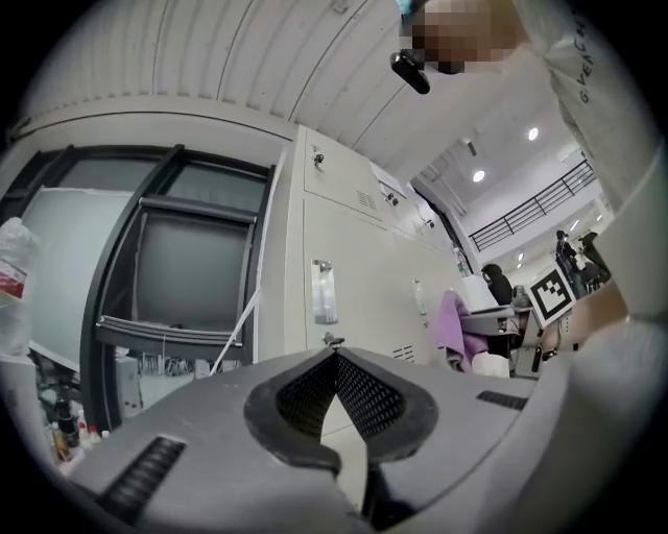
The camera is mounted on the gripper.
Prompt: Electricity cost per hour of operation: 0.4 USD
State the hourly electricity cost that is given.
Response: The electricity cost is 0.4 USD per hour of operation.

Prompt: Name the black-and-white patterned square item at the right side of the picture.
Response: a fiducial marker

Prompt: depth from camera for the locker doors at pixel (365, 281)
In mm, please. Roughly is fine. Just the number.
Response: 316

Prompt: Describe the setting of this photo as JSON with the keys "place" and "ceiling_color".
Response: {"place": "indoor room", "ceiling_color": "white"}

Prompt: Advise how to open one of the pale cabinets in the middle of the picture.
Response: Pull it by its handle.

